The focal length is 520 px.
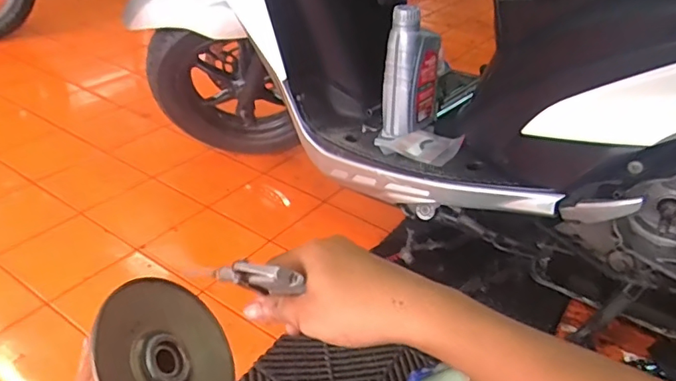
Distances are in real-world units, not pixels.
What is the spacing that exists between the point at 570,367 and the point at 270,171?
44.21 inches

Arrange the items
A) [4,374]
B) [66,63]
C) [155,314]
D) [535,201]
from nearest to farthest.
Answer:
[155,314]
[535,201]
[4,374]
[66,63]

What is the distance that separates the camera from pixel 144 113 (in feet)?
5.013

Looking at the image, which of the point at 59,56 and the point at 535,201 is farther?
the point at 59,56

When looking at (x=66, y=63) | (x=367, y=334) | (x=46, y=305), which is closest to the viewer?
(x=367, y=334)

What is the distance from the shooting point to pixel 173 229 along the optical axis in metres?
1.149

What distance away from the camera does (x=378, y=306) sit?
319 millimetres

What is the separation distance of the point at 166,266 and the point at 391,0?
682mm

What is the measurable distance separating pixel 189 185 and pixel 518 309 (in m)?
0.839

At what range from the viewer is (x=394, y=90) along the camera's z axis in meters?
0.896

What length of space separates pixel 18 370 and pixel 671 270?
104.0 centimetres

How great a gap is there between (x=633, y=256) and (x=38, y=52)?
6.236 feet

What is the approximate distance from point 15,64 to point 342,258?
184.5cm

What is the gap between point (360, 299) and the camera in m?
0.324

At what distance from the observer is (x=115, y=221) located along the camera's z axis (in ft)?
3.733

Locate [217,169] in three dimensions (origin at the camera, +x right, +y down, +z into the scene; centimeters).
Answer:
(-30.8, -5.2, 133.7)

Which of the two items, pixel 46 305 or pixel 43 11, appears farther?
pixel 43 11

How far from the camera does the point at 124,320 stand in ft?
1.270

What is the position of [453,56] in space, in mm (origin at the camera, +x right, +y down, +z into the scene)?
(459, -533, 2082)

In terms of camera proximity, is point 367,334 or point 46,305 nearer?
point 367,334

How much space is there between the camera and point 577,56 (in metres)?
0.740

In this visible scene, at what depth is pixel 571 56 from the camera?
745 mm

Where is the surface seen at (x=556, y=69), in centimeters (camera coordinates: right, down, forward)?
(31.9, -17.6, 76.0)
